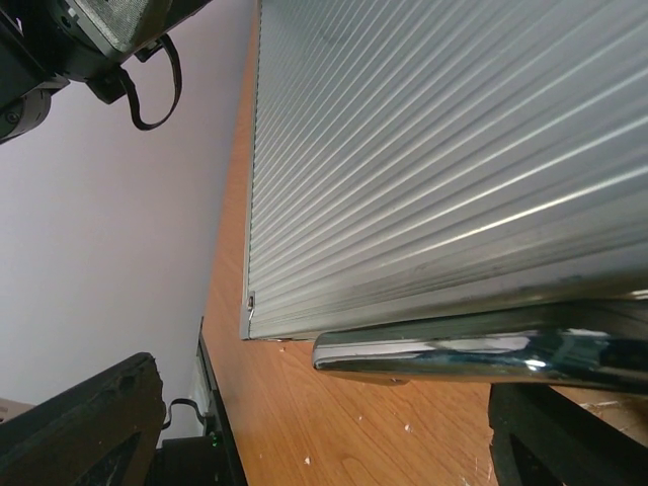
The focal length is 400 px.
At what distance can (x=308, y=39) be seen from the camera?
0.472ft

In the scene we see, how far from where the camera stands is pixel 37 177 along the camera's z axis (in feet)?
1.808

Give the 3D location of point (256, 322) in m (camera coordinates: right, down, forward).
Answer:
(-0.026, 0.031, 0.152)

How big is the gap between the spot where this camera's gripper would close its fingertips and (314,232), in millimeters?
39

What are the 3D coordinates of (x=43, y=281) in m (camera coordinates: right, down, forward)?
(-0.415, 0.060, 0.579)

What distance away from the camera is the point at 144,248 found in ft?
2.040

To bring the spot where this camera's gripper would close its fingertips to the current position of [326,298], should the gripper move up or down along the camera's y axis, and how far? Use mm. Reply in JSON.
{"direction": "up", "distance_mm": 18}

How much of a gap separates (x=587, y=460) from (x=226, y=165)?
24.96 inches

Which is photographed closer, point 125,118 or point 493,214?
point 493,214

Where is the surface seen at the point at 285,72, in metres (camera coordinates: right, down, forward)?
(-0.016, -0.070, 0.165)

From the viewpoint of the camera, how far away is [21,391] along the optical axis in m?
0.598

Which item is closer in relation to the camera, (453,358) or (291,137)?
(453,358)

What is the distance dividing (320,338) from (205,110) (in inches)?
22.94

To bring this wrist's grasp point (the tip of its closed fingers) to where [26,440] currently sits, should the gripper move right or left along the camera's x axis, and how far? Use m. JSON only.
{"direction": "left", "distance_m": 0.043}

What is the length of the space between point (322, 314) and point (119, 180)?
1.920ft

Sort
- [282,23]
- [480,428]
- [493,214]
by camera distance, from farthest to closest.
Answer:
1. [282,23]
2. [480,428]
3. [493,214]

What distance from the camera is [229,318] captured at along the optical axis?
0.486m

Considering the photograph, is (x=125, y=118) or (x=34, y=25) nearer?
(x=34, y=25)

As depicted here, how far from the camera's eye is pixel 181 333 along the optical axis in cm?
67.2

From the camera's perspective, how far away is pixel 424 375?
7.3cm

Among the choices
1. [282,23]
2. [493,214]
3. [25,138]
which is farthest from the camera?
[25,138]

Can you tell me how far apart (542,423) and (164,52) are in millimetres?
653

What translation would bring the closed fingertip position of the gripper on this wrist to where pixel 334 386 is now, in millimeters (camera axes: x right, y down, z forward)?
(5, 48, 125)

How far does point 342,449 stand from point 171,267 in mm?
511

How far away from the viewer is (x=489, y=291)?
5.6cm

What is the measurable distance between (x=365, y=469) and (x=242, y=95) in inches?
21.33

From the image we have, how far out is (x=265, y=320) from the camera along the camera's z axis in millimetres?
142
